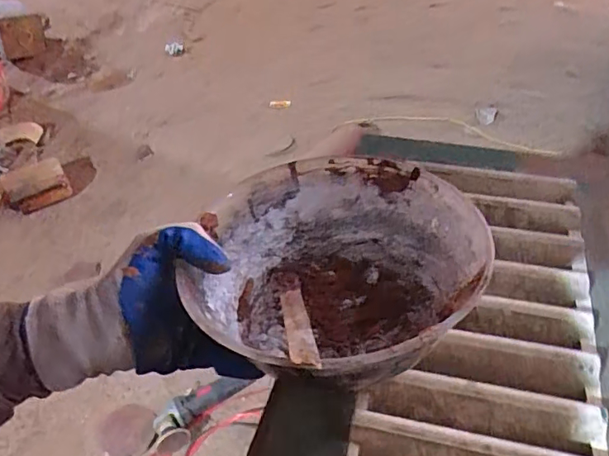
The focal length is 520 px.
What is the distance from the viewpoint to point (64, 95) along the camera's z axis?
259.0 cm

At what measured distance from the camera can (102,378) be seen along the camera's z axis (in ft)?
4.46

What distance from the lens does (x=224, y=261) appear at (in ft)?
1.19

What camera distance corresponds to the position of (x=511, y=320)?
430mm

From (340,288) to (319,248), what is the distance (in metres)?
0.05

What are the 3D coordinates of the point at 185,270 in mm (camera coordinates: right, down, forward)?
(-82, 29, 361)

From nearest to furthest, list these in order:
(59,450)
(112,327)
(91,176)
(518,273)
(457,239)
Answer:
(112,327) < (457,239) < (518,273) < (59,450) < (91,176)

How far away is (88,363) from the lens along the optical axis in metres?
0.35

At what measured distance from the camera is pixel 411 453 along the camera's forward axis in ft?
1.19

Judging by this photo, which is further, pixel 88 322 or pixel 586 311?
pixel 586 311

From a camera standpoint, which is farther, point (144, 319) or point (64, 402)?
point (64, 402)

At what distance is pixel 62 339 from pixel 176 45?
248.1cm

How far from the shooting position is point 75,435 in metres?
1.35

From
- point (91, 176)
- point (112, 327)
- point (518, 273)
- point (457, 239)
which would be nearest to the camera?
point (112, 327)

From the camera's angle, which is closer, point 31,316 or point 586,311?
point 31,316

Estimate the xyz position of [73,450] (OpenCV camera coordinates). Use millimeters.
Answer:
(-592, 570, 1349)

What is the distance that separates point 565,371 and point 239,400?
1.11 meters

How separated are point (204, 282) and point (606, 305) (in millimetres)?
338

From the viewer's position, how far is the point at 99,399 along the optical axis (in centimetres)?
136.2

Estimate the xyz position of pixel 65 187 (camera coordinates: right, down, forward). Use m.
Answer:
(-0.911, -0.153, 2.003)

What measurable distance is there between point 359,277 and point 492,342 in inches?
4.55

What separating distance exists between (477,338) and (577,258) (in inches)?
5.47

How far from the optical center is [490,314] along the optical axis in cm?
43.6
